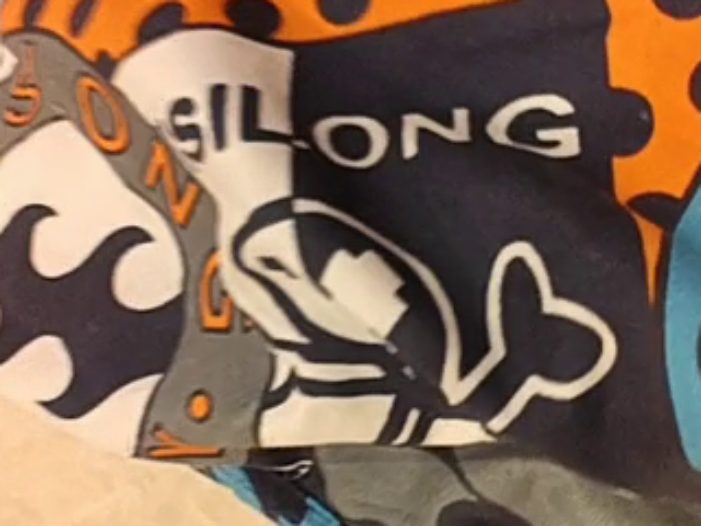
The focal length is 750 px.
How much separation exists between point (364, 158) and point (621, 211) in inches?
1.76

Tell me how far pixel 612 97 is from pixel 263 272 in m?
0.069

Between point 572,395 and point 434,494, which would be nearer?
point 572,395

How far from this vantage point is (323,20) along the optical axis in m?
0.142

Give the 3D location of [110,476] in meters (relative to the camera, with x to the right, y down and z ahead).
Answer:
(-0.087, 0.075, 0.252)

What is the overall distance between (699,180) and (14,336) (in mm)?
179

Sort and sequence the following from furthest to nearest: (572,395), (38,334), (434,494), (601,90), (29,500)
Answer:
(29,500) > (38,334) > (434,494) > (601,90) > (572,395)

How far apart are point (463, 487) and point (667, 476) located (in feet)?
0.211

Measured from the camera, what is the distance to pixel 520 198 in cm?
11.1

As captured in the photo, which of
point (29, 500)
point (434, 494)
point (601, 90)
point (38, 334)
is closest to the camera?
point (601, 90)

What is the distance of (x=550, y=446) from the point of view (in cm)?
10.5

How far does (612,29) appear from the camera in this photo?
0.119 m

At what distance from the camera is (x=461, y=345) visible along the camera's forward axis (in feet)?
0.357

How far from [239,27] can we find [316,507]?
4.77 inches

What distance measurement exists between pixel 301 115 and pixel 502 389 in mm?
59

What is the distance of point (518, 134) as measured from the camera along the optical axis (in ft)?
0.415

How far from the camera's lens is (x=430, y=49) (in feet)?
0.439

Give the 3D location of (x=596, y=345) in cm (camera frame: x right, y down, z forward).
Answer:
(3.4, 1.1, 9.8)

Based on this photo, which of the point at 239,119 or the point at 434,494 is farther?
the point at 434,494

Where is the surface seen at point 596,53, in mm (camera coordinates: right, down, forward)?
(42, -37, 121)

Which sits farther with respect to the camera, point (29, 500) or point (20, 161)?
point (29, 500)

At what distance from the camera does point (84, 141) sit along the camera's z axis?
0.185 meters

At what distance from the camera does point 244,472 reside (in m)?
0.202
